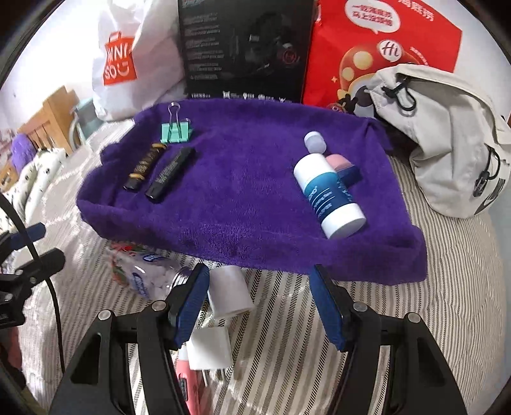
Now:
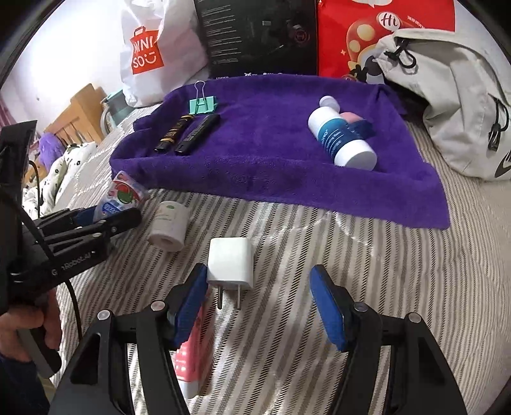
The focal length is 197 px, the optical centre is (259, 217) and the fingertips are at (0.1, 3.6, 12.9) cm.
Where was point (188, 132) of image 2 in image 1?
[160, 169]
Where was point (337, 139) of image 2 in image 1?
[327, 202]
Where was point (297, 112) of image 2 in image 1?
[280, 149]
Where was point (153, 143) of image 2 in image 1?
[121, 178]
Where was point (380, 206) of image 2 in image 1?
[364, 271]
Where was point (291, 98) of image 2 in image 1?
[272, 129]
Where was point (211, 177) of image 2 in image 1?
[190, 243]
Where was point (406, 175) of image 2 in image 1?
[392, 240]
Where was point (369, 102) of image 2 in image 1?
[356, 138]
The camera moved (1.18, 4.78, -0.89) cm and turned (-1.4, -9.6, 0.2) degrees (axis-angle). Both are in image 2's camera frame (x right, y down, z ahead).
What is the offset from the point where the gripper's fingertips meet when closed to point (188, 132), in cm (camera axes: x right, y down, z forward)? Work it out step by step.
Match in image 1: (160, 169)
Lens distortion: too large to triangulate
Depth ≈ 23.0 cm
Right of the camera ≈ -9.4 cm
Down from the camera ≈ -11.1 cm
Offset = (right, down, depth) − fingertips = (-9.4, -11.1, 23.0) − (0.1, 3.6, 12.9) = (-9.5, -14.7, 10.1) cm
Would the fingertips close on that exact spot? no
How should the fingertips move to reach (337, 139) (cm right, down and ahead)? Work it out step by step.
Match in image 1: (327, 202)
Lens distortion: too large to triangulate
Depth ≈ 14.5 cm
Right of the camera ≈ 6.5 cm
Down from the camera ≈ -6.4 cm
Offset = (right, down, depth) − fingertips = (6.5, -6.4, 14.5) − (0.1, 3.6, 12.9) = (6.4, -10.0, 1.6) cm
Would the fingertips close on that exact spot? no
